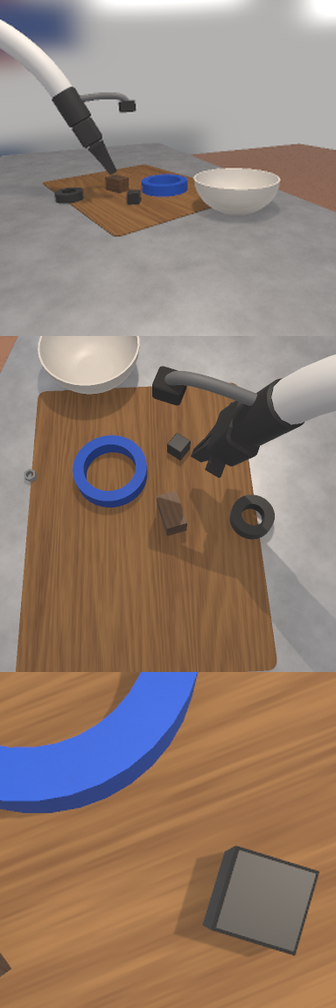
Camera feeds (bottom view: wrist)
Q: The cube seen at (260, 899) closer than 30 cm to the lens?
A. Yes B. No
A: A
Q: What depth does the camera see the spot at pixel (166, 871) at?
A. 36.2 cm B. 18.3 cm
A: B
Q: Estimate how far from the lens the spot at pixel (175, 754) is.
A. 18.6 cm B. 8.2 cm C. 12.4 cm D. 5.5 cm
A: A
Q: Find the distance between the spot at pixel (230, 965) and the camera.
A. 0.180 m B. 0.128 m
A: A
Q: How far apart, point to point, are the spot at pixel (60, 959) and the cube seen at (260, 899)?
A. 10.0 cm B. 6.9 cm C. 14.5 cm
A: B
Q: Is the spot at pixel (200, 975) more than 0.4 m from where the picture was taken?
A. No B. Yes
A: A
